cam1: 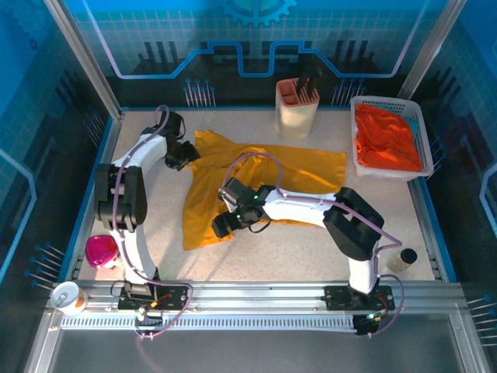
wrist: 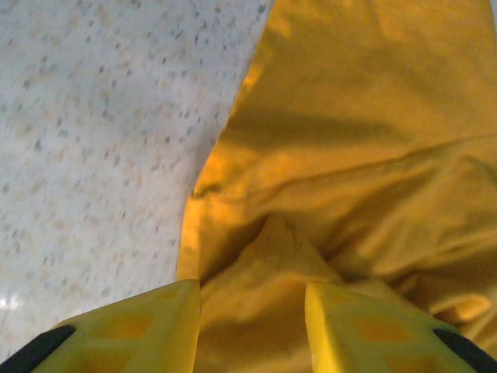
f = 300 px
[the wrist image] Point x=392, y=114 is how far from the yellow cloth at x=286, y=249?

Approx. 4 inches

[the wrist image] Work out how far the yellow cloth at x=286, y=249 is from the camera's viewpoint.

Approx. 6 inches

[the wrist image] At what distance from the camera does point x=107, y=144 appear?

Approx. 5 inches

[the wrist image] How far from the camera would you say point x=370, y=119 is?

Approx. 6 inches

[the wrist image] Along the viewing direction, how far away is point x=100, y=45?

Approx. 5 inches

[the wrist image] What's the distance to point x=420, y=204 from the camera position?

Approx. 7 inches

